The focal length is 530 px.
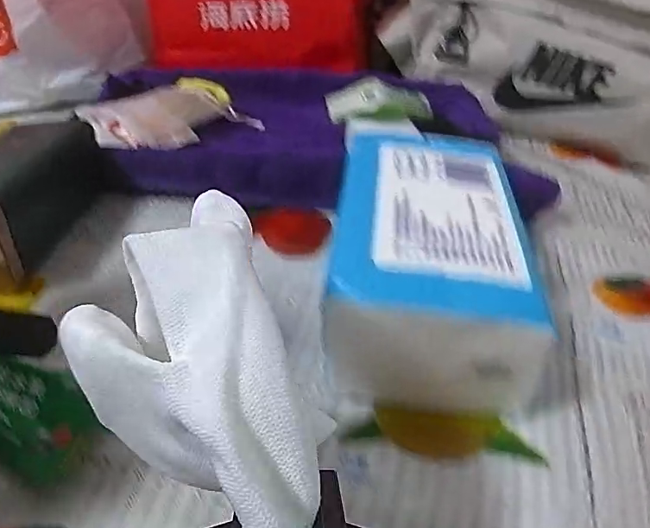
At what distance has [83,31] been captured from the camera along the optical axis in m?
0.49

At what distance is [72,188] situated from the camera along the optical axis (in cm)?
31.8

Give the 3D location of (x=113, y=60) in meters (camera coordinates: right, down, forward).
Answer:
(-0.231, -0.237, 0.538)

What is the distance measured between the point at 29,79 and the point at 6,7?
0.09 metres

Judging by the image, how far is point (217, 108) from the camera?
443 mm

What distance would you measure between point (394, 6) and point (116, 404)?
53.0 centimetres

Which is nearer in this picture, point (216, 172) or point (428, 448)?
point (428, 448)

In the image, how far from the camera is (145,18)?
22.58 inches

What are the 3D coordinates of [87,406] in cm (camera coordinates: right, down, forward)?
(-10.3, 6.0, 20.9)

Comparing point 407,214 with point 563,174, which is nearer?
point 407,214

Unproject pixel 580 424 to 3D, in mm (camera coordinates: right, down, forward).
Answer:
(116, 68, 211)

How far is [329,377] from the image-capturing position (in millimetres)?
217

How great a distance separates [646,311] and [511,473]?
16.1 cm

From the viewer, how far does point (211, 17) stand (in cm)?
51.3

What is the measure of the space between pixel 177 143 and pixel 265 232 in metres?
0.13

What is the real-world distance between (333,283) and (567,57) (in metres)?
0.39

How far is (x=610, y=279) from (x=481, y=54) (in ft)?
0.86

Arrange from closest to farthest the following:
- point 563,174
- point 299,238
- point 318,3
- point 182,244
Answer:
point 182,244, point 299,238, point 563,174, point 318,3

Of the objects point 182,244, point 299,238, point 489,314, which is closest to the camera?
point 182,244

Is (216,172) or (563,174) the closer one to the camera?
(216,172)

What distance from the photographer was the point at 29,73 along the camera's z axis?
49.7 cm

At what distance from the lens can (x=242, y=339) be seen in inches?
4.39

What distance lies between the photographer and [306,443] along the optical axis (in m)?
0.10
